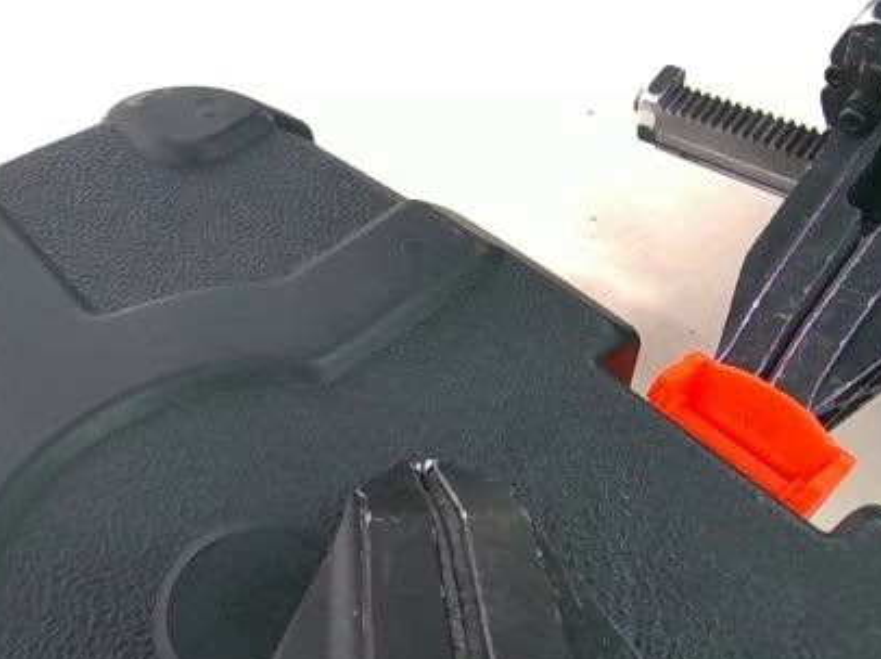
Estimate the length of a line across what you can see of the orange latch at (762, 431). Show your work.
True span ≈ 2.7 cm
Edge pixels: (673, 364), (834, 486)
Span in the image = sqrt((834 - 673)^2 + (486 - 364)^2) = 202 px
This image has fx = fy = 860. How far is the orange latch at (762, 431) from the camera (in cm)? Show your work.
Depth = focal length * true span / span in the image = 860 * 2.7 / 202 = 11.5 cm
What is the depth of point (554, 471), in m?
0.11
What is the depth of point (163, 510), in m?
0.11
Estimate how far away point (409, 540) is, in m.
0.07
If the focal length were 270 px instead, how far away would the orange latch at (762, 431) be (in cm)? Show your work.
Depth = focal length * true span / span in the image = 270 * 2.7 / 202 = 3.6 cm
